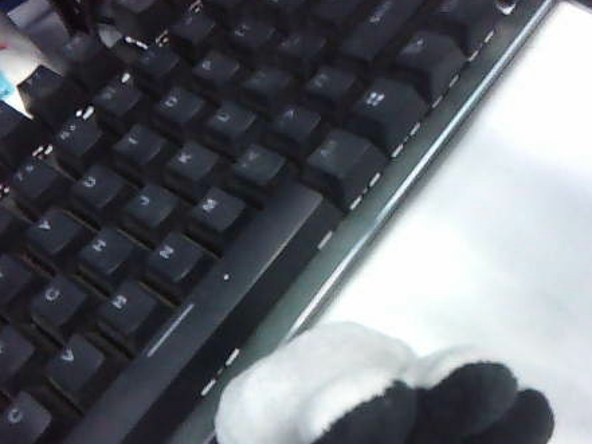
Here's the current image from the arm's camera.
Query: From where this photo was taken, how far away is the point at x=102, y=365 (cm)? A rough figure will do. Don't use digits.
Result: sixteen centimetres
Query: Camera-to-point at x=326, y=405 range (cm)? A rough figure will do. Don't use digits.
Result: eleven centimetres
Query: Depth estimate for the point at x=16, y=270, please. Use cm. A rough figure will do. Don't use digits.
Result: eighteen centimetres
